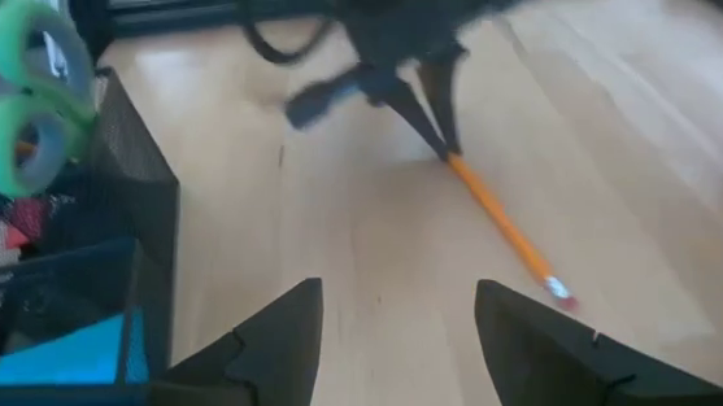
- Discarding the one that sits lower in the picture, which of the green-handled scissors at (x=57, y=110) or the orange pencil at (x=536, y=263) is kept?
- the green-handled scissors
- Were the photo printed and hung upside down on a wall, which of the green-handled scissors at (x=57, y=110) or the orange pencil at (x=536, y=263) would be seen nearer the floor?
- the green-handled scissors
- Which way, left or right, would the green-handled scissors at (x=57, y=110) travel in the picture if someone kicked it straight at the orange pencil at (x=536, y=263)?
- right
- Using column numbers that increase to the right, is the column of the green-handled scissors at (x=57, y=110) the bigger number compared with the orange pencil at (x=536, y=263)?
- no
